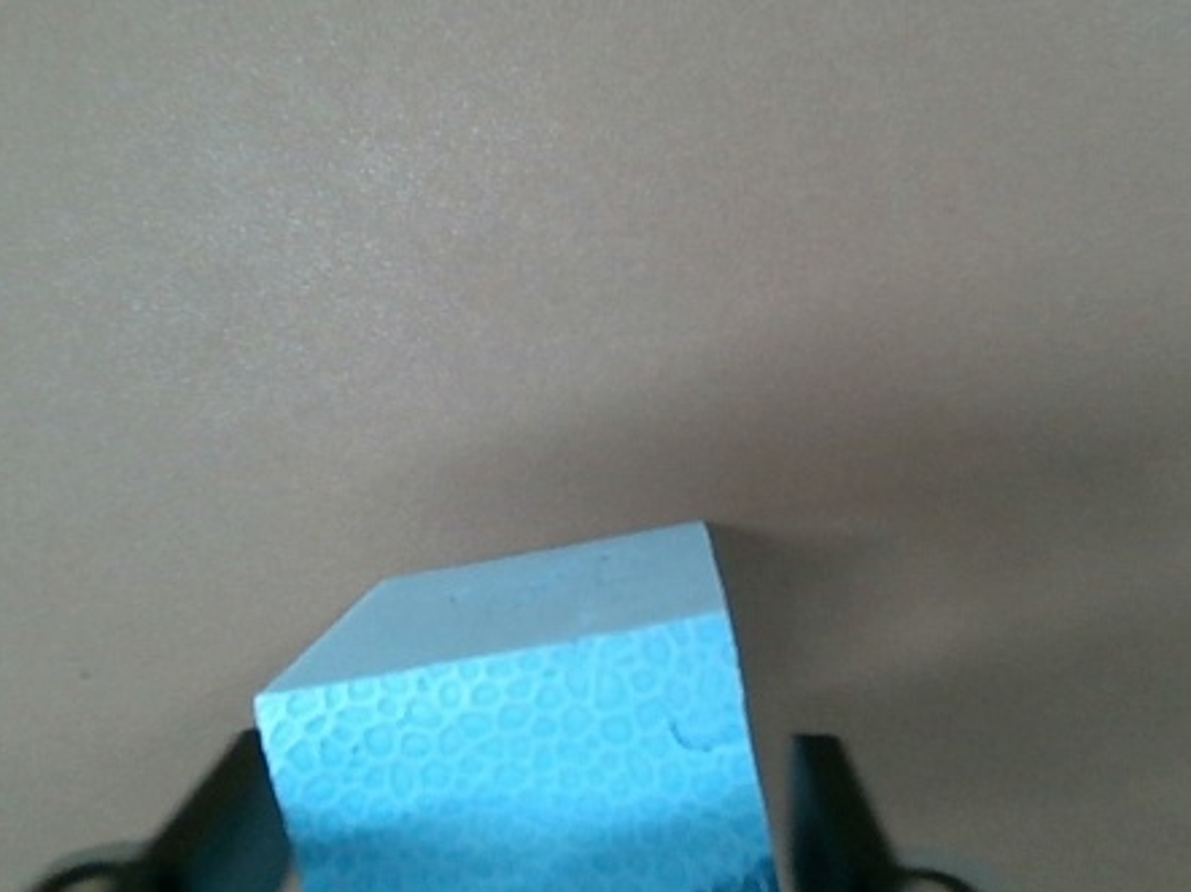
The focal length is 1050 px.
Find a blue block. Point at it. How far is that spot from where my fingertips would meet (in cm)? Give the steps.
Where the fingertips would meet: pixel (549, 772), depth ≈ 16.4 cm
Blue block: pixel (513, 766), depth ≈ 12.3 cm
Ahead = object depth - fingertip depth = 12.3 - 16.4 = -4.1 cm
Right of the fingertips ≈ -0.2 cm
Down from the fingertips ≈ -1.6 cm
Straight-line distance = √(ahead² + right² + down²) = √((-4.1)² + (-0.2)² + (-1.6)²) = 4.4 cm
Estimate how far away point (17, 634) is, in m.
0.188
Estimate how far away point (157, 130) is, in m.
0.182
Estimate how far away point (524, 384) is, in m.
0.185
